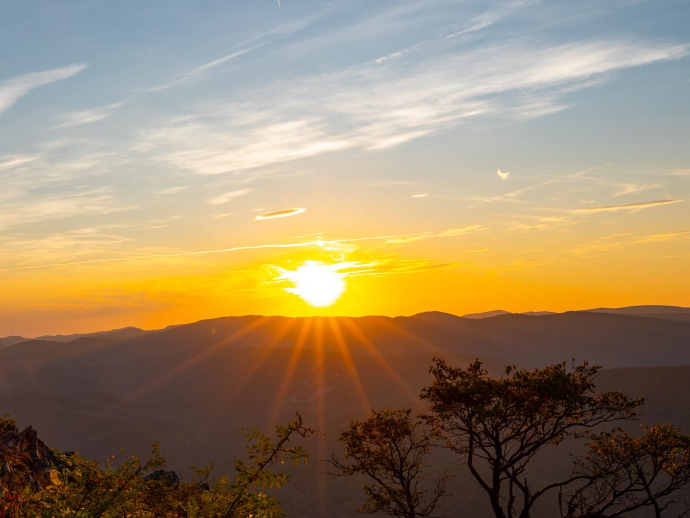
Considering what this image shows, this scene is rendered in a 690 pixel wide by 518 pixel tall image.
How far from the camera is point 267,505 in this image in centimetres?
719

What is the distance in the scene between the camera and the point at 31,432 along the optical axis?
10386mm

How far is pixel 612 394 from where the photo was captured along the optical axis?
74.1ft

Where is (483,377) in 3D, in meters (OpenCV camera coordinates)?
(4.14, 3.82, 22.88)

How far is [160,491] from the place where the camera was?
26.5 feet

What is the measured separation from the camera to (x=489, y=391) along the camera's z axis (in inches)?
877

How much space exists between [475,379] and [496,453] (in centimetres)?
237

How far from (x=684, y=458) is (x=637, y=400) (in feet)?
6.69

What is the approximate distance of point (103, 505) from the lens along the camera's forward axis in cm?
459

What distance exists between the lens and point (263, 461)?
16.8ft

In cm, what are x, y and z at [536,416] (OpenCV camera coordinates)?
(566, 496, 2264)

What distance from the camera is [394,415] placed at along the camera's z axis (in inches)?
927

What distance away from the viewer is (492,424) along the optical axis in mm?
22425

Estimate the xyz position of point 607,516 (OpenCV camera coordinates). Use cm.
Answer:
(761, 780, 2218)
